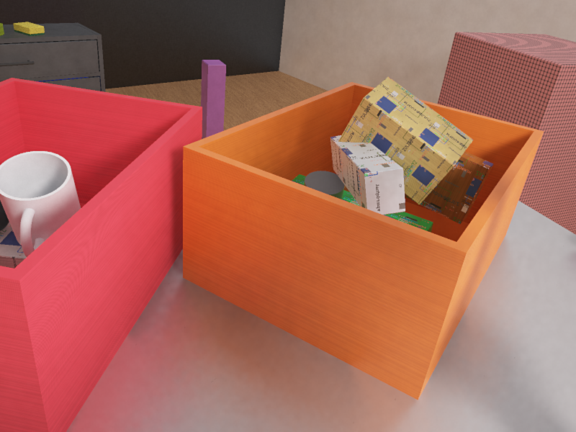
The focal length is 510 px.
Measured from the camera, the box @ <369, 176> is 48.9 centimeters away.
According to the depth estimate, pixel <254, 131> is 62.0 centimeters from the camera.
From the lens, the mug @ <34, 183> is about 57.7 centimeters away.
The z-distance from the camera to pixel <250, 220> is 52.2 centimeters.
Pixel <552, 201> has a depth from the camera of 185.2 centimeters.
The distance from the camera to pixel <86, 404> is 44.8 centimeters.
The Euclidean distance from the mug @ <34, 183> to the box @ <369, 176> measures 37.5 centimeters.
